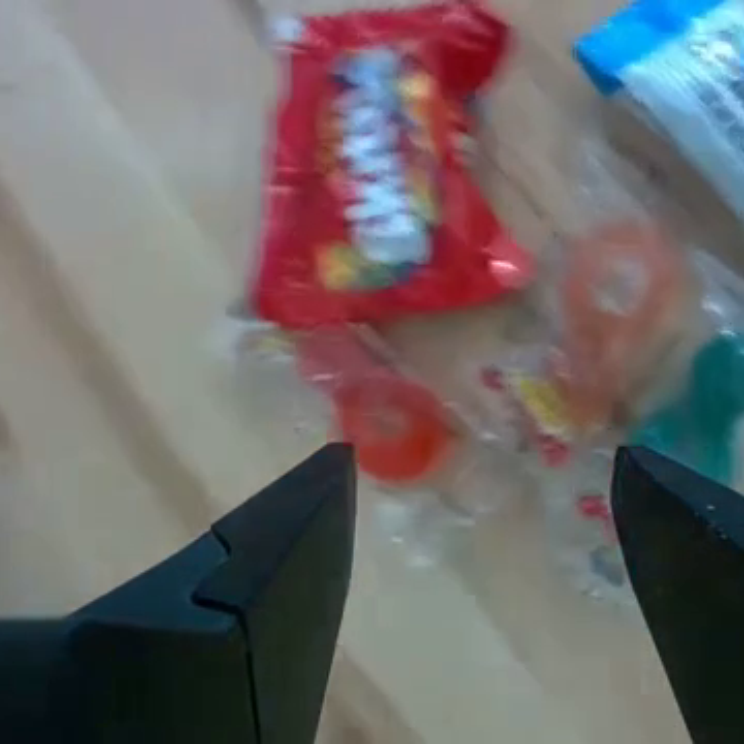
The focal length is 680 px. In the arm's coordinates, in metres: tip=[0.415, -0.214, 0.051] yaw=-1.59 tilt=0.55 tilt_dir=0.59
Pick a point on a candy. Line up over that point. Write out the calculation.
Candy: pixel (381, 160)
Where the gripper would land: (550, 465)
Error right in the picture ~ -0.032 m
Error up in the picture ~ 0.065 m
Picture right, in the arm's axes = (cos(yaw), sin(yaw)) = (cos(-1.59), sin(-1.59)) = (-0.019, -1.000)
Picture up, in the arm's axes = (-sin(yaw), cos(yaw)) = (1.000, -0.019)
Move = error right * picture right + error up * picture up = -0.032 * (-0.019, -1.000) + 0.065 * (1.000, -0.019) = (0.066, 0.031) m
Target = tip + move = (0.415, -0.214) + (0.066, 0.031) = (0.481, -0.183) m
Distance to move = sqrt(0.066**2 + 0.031**2) = 0.073 m
Already lined up (within 0.02 m)? 0.073 >= 0.02, so no
